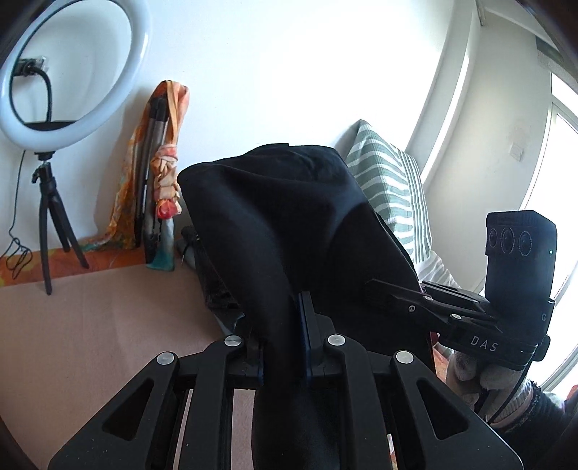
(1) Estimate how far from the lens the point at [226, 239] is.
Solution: That's 0.108 m.
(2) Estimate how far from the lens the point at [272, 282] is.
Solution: That's 0.114 m.
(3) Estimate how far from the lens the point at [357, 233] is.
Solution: That's 0.175 m.
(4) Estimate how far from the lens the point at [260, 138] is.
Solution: That's 0.477 m.
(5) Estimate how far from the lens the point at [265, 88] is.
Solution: That's 0.400 m.
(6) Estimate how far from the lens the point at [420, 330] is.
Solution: That's 0.129 m.
